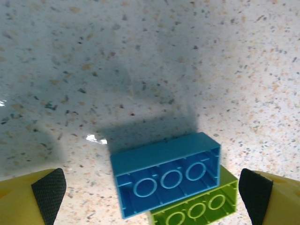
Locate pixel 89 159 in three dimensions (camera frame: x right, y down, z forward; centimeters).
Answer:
(-3.6, 2.8, 10.9)

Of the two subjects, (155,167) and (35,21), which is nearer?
(35,21)

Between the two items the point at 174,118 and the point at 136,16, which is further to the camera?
the point at 174,118

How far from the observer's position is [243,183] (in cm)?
9.1

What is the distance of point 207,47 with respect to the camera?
0.361 ft

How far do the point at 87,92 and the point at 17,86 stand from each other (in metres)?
0.032

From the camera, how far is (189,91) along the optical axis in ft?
0.380

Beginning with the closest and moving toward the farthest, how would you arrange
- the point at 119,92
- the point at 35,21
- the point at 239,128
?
the point at 35,21 → the point at 119,92 → the point at 239,128

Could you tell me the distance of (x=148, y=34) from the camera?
9.7 cm

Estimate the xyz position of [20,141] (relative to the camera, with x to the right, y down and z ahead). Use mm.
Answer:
(-67, 15, 94)

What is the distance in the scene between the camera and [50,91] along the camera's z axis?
91 millimetres

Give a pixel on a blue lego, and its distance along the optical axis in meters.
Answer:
(166,173), 0.101 meters

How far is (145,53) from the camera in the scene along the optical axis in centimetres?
10.0

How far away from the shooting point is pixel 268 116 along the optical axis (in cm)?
14.6

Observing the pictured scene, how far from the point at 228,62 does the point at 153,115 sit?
0.197ft

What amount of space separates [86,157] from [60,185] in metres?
0.022

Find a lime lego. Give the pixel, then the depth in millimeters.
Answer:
(200, 209), 126 millimeters

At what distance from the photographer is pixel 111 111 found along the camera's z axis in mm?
104
